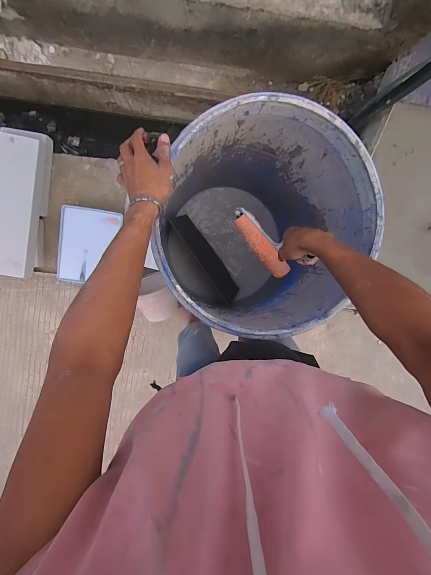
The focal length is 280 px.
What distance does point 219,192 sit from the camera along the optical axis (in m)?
1.132

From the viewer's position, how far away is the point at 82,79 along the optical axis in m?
1.337

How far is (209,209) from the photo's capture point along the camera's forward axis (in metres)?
1.152

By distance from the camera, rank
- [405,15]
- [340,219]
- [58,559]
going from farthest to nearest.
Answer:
[405,15], [340,219], [58,559]

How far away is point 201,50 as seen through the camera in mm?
1246

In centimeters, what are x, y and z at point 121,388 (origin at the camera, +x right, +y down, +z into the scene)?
(-47.6, 50.2, 137.1)

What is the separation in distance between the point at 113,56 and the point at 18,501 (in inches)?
68.02

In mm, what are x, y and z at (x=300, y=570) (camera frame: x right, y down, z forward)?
(42, 140, 142)

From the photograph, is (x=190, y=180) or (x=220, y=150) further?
(x=190, y=180)

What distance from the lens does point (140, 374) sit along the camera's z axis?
1.382 meters

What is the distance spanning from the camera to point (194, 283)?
3.911ft

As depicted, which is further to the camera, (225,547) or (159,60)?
(159,60)

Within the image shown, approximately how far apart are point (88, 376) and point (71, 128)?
195.0 centimetres

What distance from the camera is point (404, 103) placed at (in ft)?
4.097

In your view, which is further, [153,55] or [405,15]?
[153,55]

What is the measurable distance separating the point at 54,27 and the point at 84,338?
1566 mm

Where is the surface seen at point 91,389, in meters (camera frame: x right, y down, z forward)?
(-0.127, 0.104, 0.278)

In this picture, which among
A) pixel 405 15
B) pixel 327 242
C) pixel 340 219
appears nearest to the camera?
pixel 327 242

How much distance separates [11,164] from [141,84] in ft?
2.405

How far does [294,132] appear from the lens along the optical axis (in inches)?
26.13

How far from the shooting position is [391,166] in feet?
4.392

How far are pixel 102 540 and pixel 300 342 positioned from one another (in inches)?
55.38

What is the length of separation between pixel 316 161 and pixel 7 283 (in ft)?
4.605
